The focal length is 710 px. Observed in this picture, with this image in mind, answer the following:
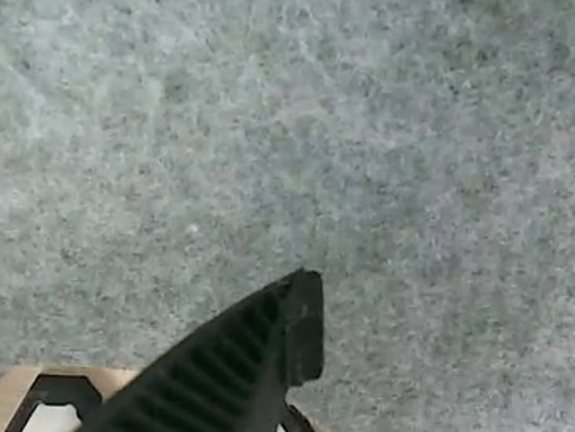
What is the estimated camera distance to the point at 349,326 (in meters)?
0.191

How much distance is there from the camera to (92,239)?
18.7cm

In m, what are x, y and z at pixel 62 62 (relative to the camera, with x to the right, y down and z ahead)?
(-0.051, -0.035, 0.168)

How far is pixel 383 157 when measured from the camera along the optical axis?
17.1 cm

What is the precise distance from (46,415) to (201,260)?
0.063m

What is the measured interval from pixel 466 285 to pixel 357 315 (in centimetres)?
3.0

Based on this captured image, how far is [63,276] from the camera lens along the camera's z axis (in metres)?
0.192

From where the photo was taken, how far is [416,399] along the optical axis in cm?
20.0

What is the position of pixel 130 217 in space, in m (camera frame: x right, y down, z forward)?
(-0.039, 0.000, 0.183)

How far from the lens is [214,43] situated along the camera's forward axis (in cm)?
16.3

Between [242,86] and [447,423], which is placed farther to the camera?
[447,423]

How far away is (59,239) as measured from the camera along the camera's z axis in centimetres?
18.8

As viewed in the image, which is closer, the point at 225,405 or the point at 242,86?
the point at 225,405

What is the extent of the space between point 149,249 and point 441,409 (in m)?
0.092

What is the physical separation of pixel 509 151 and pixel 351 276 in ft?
0.169

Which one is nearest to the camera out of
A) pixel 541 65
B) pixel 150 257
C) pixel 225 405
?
pixel 225 405

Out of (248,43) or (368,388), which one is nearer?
(248,43)

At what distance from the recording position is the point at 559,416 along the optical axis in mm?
199

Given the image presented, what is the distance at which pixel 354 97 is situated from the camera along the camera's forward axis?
165 millimetres

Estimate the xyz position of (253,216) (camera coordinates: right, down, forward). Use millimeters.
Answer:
(-8, 0, 180)

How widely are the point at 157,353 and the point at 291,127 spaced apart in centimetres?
7.4

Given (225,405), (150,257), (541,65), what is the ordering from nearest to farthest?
(225,405) → (541,65) → (150,257)

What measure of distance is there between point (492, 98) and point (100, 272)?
10.8 centimetres
